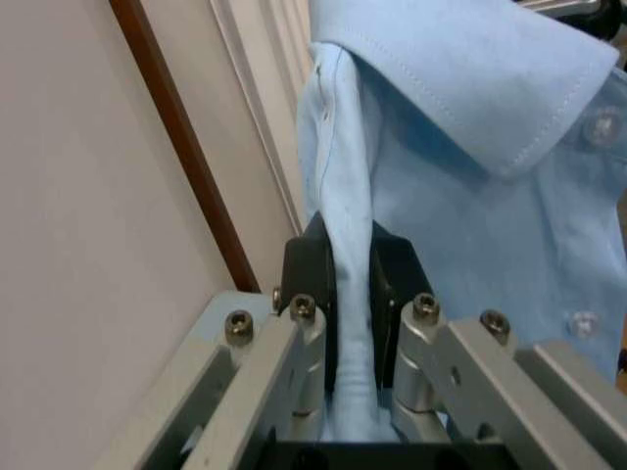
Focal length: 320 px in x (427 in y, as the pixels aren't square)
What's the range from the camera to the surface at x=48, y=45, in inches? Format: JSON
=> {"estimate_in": 20.0}
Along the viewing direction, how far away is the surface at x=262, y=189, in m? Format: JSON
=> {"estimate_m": 1.024}
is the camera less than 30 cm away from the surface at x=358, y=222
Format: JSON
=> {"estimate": true}
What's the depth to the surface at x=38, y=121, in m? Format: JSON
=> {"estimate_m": 0.474}
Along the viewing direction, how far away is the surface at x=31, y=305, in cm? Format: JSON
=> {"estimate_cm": 42.6}
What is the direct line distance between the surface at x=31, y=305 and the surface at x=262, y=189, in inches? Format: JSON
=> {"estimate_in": 26.2}
